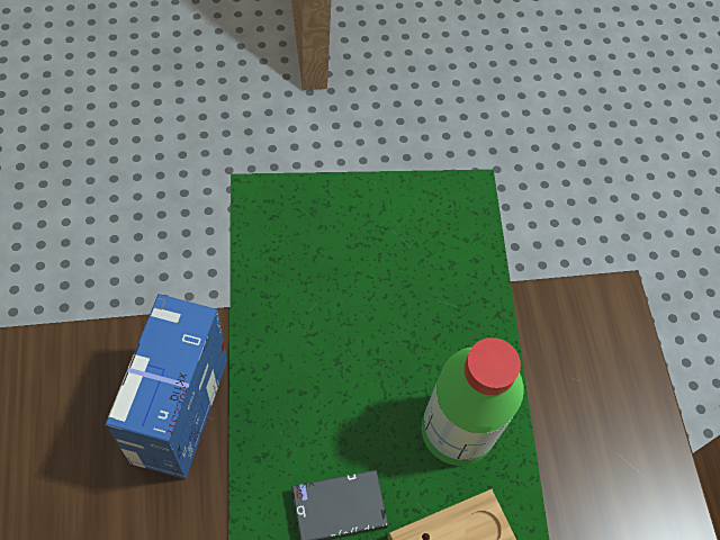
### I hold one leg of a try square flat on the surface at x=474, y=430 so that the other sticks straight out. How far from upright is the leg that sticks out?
~89°

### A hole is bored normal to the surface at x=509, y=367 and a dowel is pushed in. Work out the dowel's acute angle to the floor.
~90°

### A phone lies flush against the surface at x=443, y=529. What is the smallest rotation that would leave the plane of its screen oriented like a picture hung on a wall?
~90°

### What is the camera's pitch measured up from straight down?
~27°

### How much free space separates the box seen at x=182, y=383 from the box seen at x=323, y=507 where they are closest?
~0.069 meters

